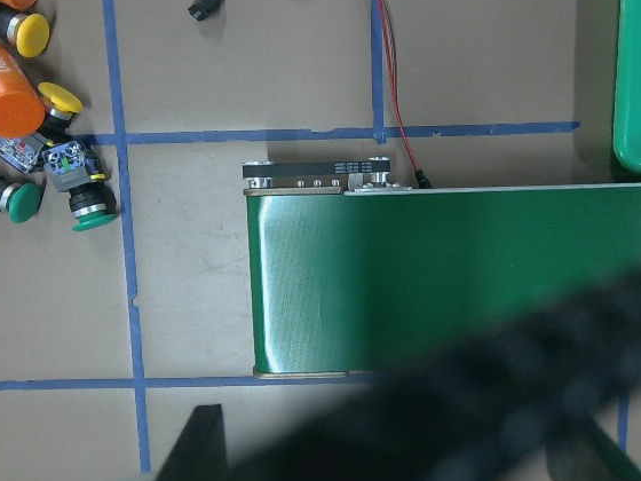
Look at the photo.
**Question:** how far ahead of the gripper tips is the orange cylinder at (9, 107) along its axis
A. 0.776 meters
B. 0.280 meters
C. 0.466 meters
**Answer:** B

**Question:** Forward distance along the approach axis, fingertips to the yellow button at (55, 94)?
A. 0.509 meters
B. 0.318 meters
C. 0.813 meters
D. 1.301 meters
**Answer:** B

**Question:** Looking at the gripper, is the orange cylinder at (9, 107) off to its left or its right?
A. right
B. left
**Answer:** B

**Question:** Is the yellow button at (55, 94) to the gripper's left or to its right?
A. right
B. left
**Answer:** B

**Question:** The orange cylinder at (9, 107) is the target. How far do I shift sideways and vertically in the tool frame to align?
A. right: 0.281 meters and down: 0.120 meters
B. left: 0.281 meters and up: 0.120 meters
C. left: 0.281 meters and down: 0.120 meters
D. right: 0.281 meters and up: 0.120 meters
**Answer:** B

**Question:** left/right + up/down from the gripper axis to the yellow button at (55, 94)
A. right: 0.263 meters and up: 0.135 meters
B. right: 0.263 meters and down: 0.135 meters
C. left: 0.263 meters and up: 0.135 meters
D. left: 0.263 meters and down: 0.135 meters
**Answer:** C

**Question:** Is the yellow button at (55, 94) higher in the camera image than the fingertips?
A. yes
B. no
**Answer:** A

